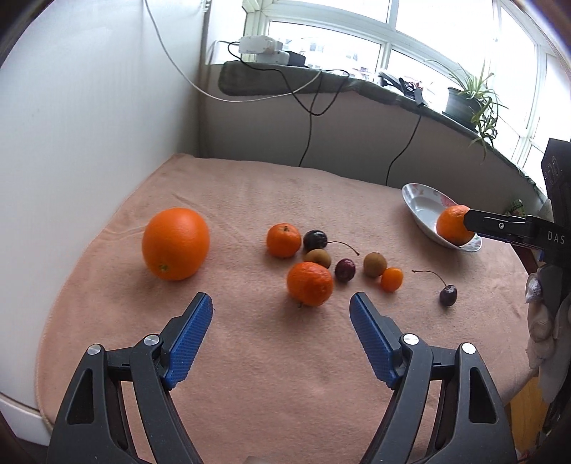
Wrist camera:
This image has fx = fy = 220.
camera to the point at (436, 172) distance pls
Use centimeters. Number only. 51.1
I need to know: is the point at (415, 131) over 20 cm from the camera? Yes
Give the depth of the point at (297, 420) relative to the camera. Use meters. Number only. 0.115
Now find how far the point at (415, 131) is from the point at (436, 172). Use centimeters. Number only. 15.5
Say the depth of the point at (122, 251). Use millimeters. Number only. 201
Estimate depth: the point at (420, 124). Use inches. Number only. 16.9
